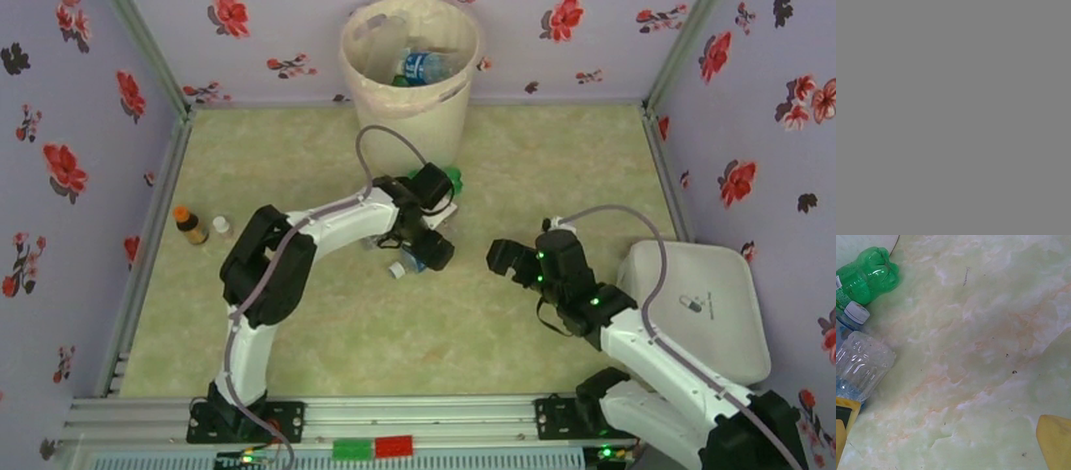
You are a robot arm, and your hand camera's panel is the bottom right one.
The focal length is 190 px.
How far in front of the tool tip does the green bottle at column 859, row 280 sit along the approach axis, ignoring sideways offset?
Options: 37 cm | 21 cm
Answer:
21 cm
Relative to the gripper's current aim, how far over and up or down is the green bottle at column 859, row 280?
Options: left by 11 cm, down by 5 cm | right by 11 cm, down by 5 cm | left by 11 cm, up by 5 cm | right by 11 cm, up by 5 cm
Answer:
left by 11 cm, up by 5 cm
